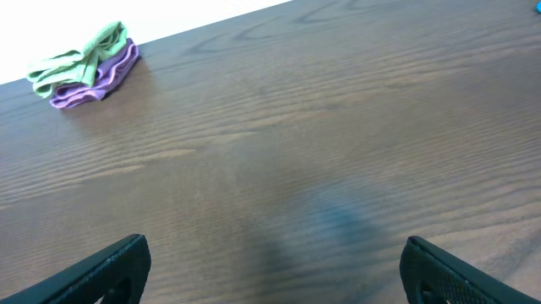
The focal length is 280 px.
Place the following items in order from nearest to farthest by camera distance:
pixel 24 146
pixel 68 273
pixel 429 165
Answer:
pixel 68 273 → pixel 429 165 → pixel 24 146

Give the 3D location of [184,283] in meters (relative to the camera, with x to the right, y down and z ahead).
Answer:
(-0.070, 0.104, 0.217)

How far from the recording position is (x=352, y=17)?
461 millimetres

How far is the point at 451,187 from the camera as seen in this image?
0.23 m

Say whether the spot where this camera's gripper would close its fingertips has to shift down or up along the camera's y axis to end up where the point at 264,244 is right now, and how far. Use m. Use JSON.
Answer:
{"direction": "down", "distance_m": 0.042}

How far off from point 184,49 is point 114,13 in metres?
0.17

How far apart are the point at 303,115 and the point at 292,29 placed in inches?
8.72

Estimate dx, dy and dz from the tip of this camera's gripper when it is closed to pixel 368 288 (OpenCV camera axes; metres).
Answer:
(0.069, 0.062, 0.096)

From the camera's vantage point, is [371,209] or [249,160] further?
[249,160]

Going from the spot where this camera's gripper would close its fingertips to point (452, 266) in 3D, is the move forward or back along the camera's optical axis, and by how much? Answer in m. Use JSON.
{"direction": "back", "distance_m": 0.025}

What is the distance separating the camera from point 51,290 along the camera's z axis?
0.191ft

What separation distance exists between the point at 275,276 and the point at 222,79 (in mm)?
291

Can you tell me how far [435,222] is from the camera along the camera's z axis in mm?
213

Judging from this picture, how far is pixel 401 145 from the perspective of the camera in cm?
26.7

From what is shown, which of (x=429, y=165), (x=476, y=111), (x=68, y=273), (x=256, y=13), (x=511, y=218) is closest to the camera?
(x=68, y=273)

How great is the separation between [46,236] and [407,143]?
1.223 feet

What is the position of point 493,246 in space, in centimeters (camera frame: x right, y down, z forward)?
(15.8, 6.7, 19.4)

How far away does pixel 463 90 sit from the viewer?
30.1 centimetres

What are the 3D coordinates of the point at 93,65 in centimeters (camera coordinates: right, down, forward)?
(-26.4, -12.9, 40.0)

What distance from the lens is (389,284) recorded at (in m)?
0.19

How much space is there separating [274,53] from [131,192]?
0.28 m

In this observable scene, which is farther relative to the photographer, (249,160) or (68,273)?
(249,160)

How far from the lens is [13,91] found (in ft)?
1.69

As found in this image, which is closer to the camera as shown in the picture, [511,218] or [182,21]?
[511,218]

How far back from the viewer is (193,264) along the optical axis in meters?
0.23

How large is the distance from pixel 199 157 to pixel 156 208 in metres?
0.07

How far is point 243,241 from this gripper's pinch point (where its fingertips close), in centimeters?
14.4
